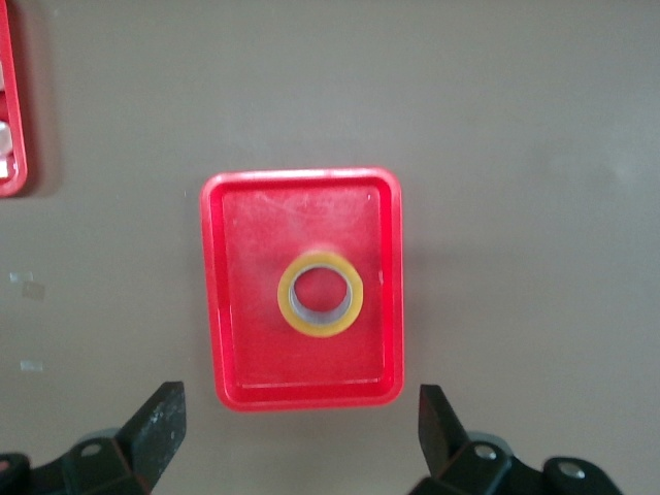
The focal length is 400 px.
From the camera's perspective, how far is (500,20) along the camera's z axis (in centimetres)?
53.0

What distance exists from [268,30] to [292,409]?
1.707 ft

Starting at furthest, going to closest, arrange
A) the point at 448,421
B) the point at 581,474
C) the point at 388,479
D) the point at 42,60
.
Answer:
the point at 388,479 > the point at 42,60 > the point at 448,421 > the point at 581,474

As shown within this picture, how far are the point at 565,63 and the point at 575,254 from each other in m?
0.265

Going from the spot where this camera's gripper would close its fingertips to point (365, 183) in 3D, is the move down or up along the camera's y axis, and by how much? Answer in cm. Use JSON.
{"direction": "up", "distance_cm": 15.0}

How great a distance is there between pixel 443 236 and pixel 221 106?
356 mm

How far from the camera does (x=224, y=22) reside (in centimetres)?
52.3

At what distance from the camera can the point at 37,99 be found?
53.0cm

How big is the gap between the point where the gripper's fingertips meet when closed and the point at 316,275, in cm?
40.6

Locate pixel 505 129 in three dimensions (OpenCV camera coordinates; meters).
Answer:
(0.239, -0.166, 0.549)

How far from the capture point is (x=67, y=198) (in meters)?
0.548

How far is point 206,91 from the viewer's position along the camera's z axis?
534mm

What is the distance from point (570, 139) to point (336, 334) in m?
0.429

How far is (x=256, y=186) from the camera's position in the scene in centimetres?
54.2

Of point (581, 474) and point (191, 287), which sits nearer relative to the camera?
point (581, 474)

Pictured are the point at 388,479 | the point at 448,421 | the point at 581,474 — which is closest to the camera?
the point at 581,474

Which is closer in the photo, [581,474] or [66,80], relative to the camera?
[581,474]

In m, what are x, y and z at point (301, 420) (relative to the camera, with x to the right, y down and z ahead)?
(-0.047, 0.257, 0.598)

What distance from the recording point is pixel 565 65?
539 mm

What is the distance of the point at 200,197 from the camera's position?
20.54 inches

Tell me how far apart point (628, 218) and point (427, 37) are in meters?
0.384

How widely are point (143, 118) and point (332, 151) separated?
0.259 metres

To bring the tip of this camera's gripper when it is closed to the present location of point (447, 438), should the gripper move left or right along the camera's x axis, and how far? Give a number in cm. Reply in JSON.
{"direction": "right", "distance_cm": 4.4}

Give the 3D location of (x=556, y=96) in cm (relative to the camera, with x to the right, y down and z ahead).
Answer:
(30.8, -21.0, 54.4)

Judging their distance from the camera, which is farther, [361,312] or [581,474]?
[361,312]

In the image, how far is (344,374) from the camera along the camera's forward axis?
587 millimetres

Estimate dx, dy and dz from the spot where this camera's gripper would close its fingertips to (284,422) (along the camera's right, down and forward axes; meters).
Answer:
(-0.062, 0.201, 0.434)
